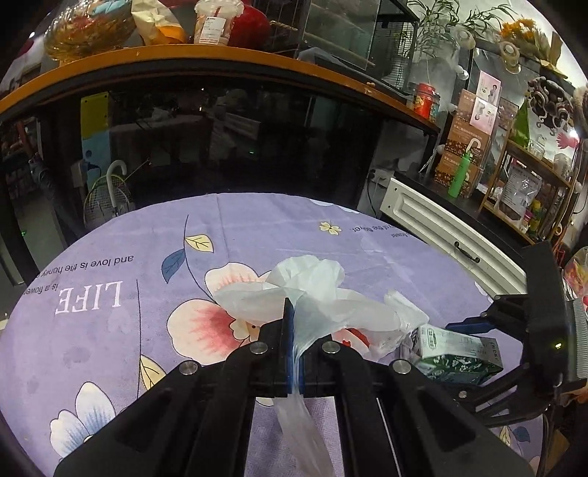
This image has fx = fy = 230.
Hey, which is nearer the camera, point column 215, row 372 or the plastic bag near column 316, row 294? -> point column 215, row 372
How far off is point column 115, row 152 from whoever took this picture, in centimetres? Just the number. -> 77.4
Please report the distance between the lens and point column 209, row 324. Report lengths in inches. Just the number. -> 7.6
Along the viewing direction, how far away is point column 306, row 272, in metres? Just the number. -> 0.185
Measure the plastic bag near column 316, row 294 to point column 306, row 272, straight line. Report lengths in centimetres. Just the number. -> 2.2
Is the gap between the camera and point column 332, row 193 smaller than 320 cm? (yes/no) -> yes
